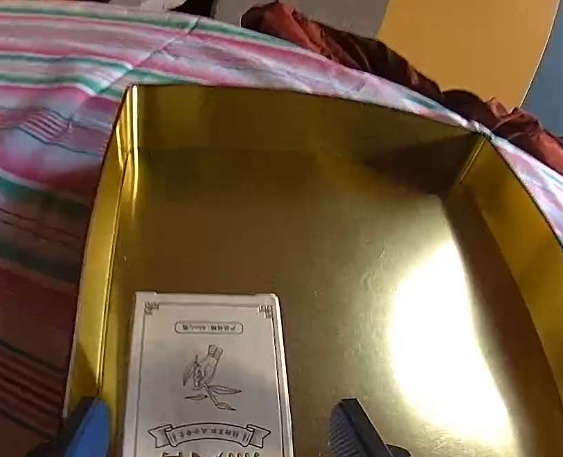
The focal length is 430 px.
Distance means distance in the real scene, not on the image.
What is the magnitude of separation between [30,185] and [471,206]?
328 mm

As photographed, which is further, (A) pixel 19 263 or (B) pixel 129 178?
(B) pixel 129 178

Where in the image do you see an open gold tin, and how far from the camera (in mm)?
(560, 307), 234 mm

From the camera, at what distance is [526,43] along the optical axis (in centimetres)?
80.5

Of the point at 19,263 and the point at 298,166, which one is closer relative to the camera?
the point at 19,263

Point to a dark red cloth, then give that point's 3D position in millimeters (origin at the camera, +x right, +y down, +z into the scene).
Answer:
(359, 50), at (115, -250, 558)

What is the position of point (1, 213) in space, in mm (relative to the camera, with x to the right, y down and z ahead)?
(-170, -15, 221)

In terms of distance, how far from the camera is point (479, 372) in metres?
0.220

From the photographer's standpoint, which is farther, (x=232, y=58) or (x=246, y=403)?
(x=232, y=58)

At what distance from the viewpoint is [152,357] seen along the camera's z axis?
12.6 cm

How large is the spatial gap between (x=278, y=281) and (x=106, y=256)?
3.60 inches

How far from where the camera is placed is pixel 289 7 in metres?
0.526

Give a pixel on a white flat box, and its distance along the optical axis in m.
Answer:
(214, 362), 0.129 m

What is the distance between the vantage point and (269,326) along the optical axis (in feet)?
0.446

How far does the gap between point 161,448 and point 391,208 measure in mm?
236

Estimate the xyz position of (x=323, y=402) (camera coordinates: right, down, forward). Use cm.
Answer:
(2.1, 8.0, 18.6)

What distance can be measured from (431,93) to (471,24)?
493mm

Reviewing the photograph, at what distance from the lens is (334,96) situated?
0.289 meters

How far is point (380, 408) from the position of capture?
0.625ft

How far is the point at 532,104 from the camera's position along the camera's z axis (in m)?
0.873
